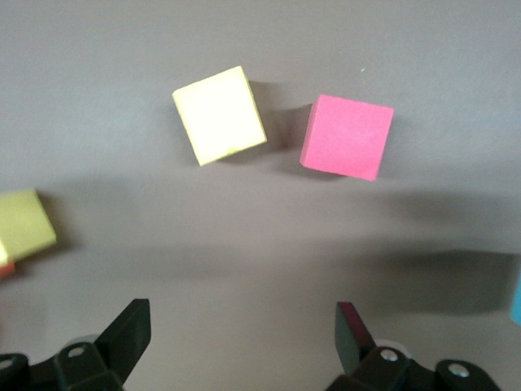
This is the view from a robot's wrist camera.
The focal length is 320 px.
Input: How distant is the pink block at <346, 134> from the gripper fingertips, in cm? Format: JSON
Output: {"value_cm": 17}
